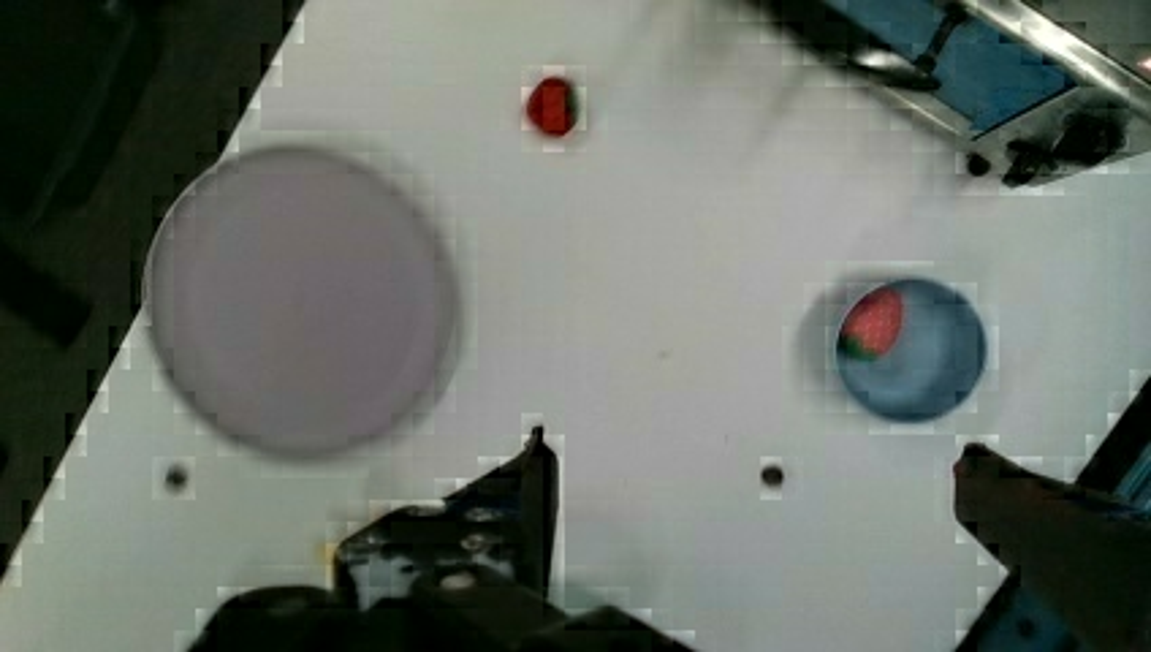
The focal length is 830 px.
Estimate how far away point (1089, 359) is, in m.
0.60
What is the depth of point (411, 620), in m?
0.10
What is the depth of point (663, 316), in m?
0.59
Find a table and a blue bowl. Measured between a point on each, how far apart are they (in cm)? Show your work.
Table: pixel (639, 232), depth ≈ 58.9 cm
Blue bowl: pixel (910, 351), depth ≈ 58.8 cm
Offset in the image plane ≈ 20.8 cm
Depth offset = 58.9 - 58.8 = 0.1 cm
Straight-line distance = sqrt(offset in the image plane^2 + depth offset^2) = sqrt(20.8^2 + 0.1^2) = 20.8 cm
